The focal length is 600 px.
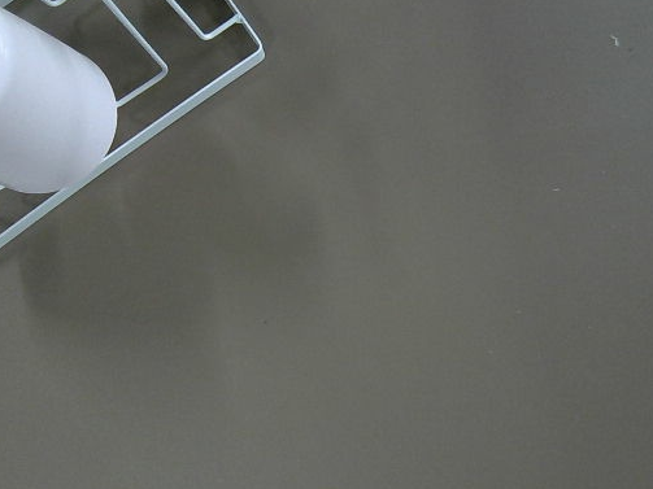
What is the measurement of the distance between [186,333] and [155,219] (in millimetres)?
74

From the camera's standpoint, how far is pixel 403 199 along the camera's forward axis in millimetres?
379

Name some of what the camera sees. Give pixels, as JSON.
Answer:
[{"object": "wire rack", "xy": [257, 52]}]

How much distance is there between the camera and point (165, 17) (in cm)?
39.1

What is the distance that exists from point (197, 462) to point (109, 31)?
0.28 meters

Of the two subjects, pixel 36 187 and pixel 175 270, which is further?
pixel 175 270

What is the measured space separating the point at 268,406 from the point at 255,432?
0.057 ft

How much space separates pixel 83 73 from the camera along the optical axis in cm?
27.6

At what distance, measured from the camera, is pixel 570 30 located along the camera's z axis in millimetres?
385

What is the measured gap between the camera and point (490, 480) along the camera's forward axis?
0.36m

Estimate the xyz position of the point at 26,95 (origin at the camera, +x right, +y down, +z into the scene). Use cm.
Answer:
(-11.7, -5.8, 23.8)

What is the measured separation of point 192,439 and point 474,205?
0.741 ft

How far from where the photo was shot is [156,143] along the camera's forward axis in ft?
1.27

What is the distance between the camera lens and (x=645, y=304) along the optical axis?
37.1cm

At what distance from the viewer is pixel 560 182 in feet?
1.24

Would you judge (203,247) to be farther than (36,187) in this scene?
Yes

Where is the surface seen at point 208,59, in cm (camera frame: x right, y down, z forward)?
(-7.6, -11.9, 38.8)
